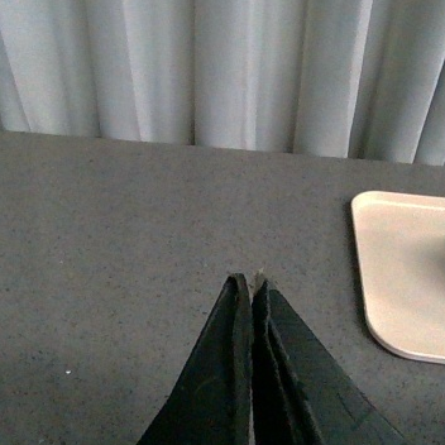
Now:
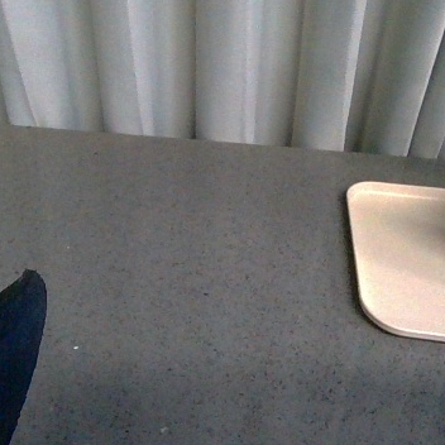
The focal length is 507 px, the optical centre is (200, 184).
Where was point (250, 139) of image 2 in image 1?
[251, 144]
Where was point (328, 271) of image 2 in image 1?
[332, 287]
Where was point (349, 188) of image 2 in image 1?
[354, 198]
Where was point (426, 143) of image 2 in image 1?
[433, 148]
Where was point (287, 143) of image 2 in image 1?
[289, 147]
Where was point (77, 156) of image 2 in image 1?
[73, 163]
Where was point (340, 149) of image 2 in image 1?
[344, 155]
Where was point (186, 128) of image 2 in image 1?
[185, 131]
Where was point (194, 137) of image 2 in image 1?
[193, 141]
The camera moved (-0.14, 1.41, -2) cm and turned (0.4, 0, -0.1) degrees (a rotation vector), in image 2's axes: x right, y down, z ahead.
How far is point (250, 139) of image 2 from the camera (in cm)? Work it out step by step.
Match in image 1: (251, 144)
Lens distortion: small
Corrected for the turn = (251, 144) rotated by (-0.4, 0, 0.1) degrees = (251, 148)
Shift in y = 148 − 139 = 9 px, too small to triangulate
Depth by eye ≈ 69.4 cm
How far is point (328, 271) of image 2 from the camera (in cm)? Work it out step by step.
Match in image 1: (332, 287)
Lens distortion: small
Corrected for the turn = (332, 287) rotated by (-0.4, 0, 0.1) degrees = (332, 291)
Shift in y = 291 − 271 = 20 px
Pixels from centre = 291 − 184 = 107 px
Depth = (focal length × move down − pixels from centre × move ahead) ÷ shift = (507 × 1.41 − 107 × (-2)) ÷ 20 = (714.87 − (-214)) ÷ 20 = 928.87 ÷ 20 = 46.4 cm
